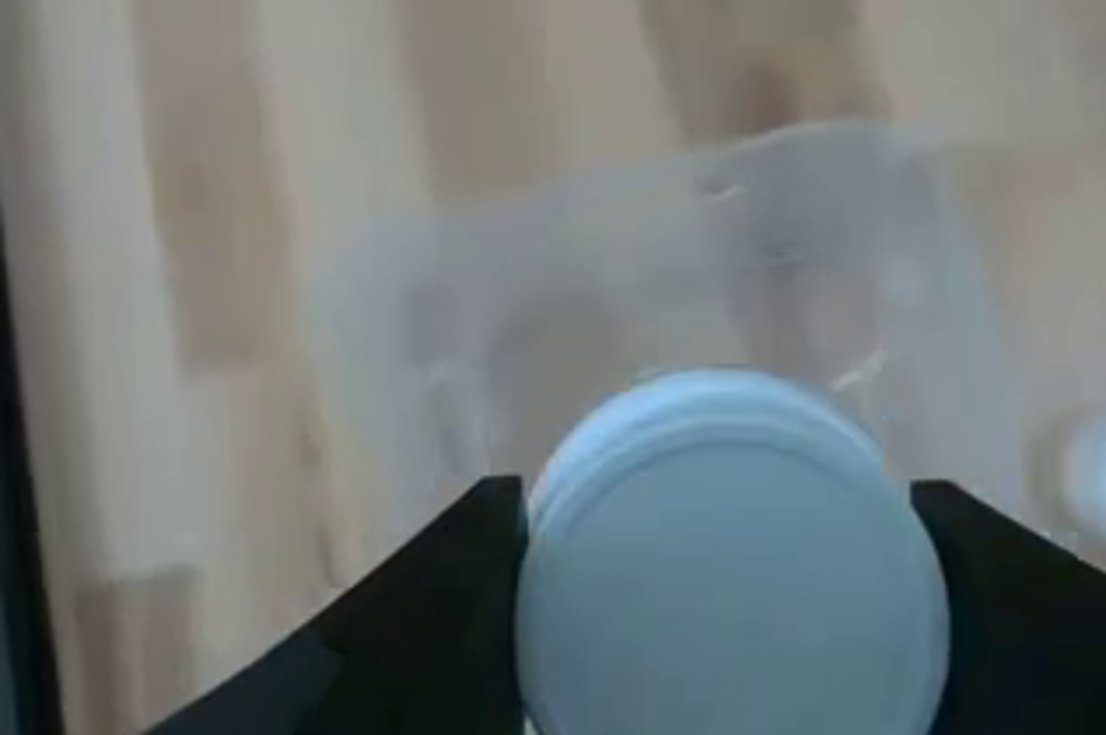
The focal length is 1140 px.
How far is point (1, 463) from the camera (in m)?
0.337
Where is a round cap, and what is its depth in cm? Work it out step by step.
Location: (733, 582)
Edges: (519, 610), (946, 610)
Size in pixels = 946 - 519 = 427 px
Physical size ≈ 3.4 cm
Depth = focal length × physical size / size in pixels = 1140 × 3.4 / 427 = 9.1 cm
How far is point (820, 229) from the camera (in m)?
0.311
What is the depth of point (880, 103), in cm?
31.2
